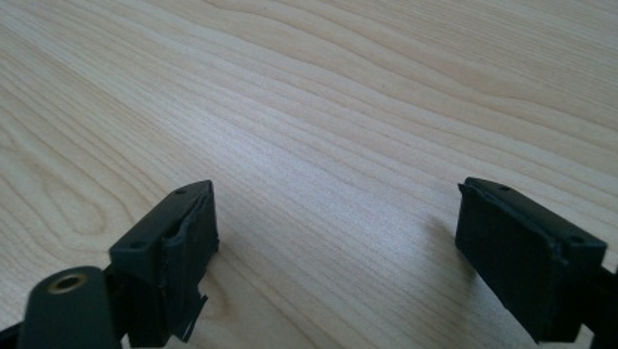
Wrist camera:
the point at (239, 48) / the point at (25, 253) distance (centimeters) ... 11
depth of the point at (173, 327) (centimeters) ... 7
farther from viewpoint the point at (565, 257) vs the point at (239, 48) ... point at (239, 48)
camera depth of the point at (508, 153) (centimeters) ... 12
